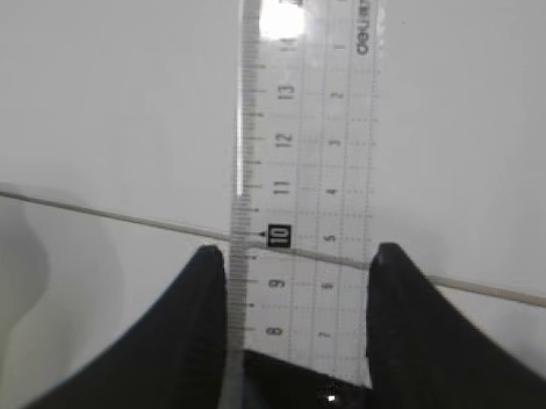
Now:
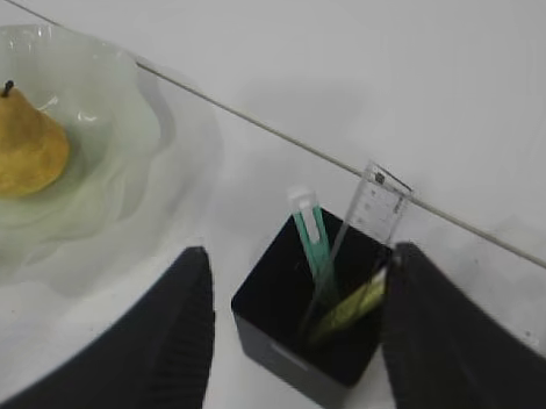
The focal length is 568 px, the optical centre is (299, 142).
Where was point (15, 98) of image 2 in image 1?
out of view
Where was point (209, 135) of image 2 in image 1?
[100, 265]
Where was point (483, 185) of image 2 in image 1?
out of view
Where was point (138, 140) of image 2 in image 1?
out of view
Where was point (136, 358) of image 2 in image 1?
on the gripper
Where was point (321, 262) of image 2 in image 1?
out of view
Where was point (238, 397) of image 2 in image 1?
out of view
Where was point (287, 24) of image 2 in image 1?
[201, 88]
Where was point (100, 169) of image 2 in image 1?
out of view
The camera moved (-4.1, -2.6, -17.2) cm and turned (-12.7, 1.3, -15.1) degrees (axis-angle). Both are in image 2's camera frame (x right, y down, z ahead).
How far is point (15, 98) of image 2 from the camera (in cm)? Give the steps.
Match in image 1: out of view, so can't triangulate
Depth ≈ 38.7 cm
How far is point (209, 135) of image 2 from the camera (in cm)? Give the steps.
Match in image 1: (100, 265)
Lens distortion: small
With the camera's turn undone = (100, 265) rotated by (12.7, -1.3, 15.1) degrees = (79, 82)
Parallax in x = 79 − 209 = -130 px
Pixels from centre = 79 − 299 = -220 px
Depth = (focal length × move right − pixels from centre × move ahead) / parallax = (568 × (-4.1) − (-220) × (-17.2)) / (-130) = (-2328.8 − 3784) / (-130) = -6112.8 / (-130) = 47.0 cm
